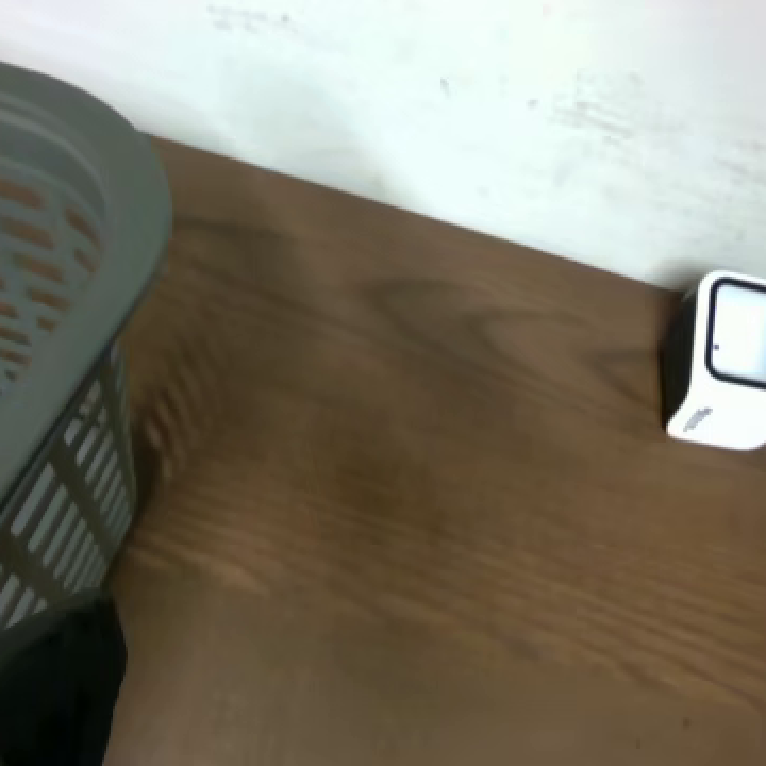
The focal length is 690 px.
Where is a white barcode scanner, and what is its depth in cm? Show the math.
Pixel: (735, 322)
Edges: (725, 447), (733, 272)
Span in pixels = sqrt((733 - 725)**2 + (447 - 272)**2) = 175 px
Actual span ~ 14.0 cm
Distance = focal length * actual span / span in pixels = 690 * 14.0 / 175 = 55.2 cm
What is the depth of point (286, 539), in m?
0.465
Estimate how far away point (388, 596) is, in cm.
46.1
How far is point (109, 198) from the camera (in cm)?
26.1
